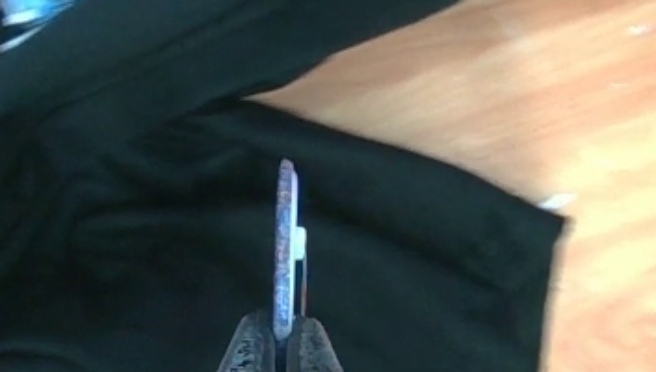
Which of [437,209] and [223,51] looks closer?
[223,51]

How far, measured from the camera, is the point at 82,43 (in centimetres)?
18.2

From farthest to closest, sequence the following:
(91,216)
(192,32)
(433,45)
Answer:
(433,45)
(91,216)
(192,32)

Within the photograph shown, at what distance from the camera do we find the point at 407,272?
20.9cm

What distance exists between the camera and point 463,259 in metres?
0.220

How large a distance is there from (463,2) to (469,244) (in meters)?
0.068

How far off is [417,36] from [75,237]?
0.355 feet

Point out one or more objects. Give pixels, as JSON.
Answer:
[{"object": "brooch", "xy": [288, 246]}]

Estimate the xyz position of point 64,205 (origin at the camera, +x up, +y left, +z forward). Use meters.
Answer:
(-0.005, 0.068, 0.203)

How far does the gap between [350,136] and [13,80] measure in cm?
8.5

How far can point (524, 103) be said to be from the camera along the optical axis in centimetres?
23.3

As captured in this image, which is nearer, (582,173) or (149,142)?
(149,142)

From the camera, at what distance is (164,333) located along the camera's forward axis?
19.1cm

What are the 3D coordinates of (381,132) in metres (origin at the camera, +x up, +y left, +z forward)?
(0.014, -0.015, 0.228)

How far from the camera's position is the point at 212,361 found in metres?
0.194

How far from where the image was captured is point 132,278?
0.200 meters

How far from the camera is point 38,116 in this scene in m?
0.185

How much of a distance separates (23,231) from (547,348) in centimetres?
14.9
